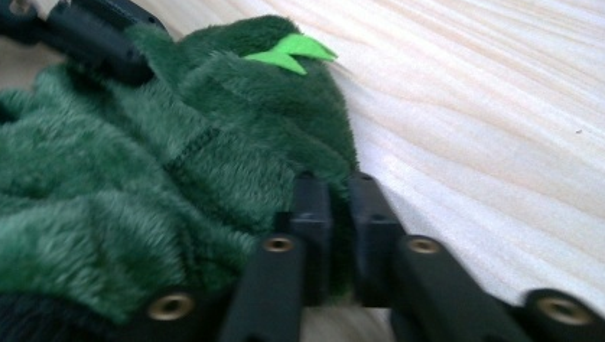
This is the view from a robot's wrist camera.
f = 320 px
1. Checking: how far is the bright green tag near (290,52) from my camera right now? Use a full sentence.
Along the camera's viewing axis, the bright green tag near (290,52) is 9.6 centimeters out.
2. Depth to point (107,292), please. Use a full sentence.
Measured from the camera, point (107,292) is 6.6 centimeters away.
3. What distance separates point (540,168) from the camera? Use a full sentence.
In camera coordinates, point (540,168) has a depth of 11.3 centimeters.
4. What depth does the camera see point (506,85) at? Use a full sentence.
Along the camera's viewing axis, point (506,85) is 13.1 centimeters out.
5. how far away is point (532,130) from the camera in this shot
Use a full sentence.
Measured from the camera, point (532,130) is 12.0 centimeters away.
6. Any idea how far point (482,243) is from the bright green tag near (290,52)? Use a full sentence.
Going straight from point (482,243) to the bright green tag near (290,52) covers 8.8 centimeters.
